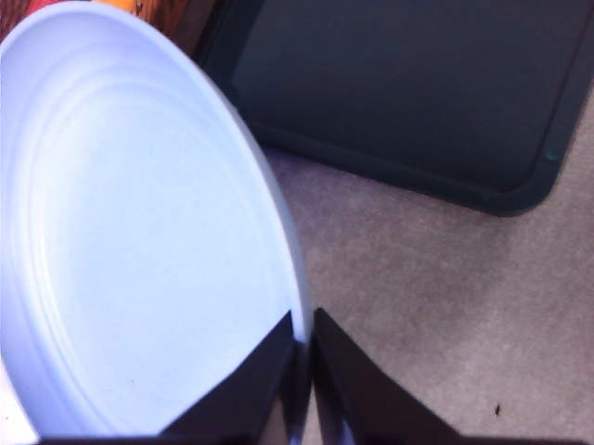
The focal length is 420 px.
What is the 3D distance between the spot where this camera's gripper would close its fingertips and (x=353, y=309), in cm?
13.6

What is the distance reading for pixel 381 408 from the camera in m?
0.072

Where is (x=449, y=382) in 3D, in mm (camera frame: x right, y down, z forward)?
(79, 88, 229)

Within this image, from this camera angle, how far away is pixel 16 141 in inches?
7.11

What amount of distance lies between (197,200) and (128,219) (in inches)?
1.58

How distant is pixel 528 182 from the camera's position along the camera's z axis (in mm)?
232

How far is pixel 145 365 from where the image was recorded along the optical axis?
0.170 meters

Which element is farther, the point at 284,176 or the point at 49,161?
the point at 284,176

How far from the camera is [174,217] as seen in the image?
150mm

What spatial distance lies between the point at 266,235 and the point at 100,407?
0.124 metres

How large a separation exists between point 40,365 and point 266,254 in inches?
5.63

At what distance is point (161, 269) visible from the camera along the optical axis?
157 mm

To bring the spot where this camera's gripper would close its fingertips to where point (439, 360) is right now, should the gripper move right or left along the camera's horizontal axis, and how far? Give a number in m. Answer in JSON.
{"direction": "right", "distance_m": 0.074}

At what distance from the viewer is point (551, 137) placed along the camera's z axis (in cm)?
23.3

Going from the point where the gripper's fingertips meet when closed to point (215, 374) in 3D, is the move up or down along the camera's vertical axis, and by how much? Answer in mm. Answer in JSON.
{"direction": "down", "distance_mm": 24}

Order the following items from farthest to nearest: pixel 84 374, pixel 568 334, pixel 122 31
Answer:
pixel 568 334 → pixel 84 374 → pixel 122 31

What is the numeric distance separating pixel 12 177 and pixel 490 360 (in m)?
0.253

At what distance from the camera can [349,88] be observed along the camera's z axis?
282mm

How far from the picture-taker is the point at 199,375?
0.498ft

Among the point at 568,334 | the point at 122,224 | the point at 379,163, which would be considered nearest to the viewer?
the point at 122,224

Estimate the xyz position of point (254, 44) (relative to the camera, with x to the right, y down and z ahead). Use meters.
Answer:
(-0.037, -0.132, 0.315)

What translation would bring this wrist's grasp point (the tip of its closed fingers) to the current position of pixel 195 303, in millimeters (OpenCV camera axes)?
(-40, 0, 26)

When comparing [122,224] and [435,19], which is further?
[435,19]

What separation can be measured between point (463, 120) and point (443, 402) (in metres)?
0.162

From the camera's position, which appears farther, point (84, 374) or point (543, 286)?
point (543, 286)

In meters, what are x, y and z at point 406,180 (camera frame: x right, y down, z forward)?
(0.062, -0.025, 0.254)

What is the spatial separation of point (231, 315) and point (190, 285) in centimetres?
2.1
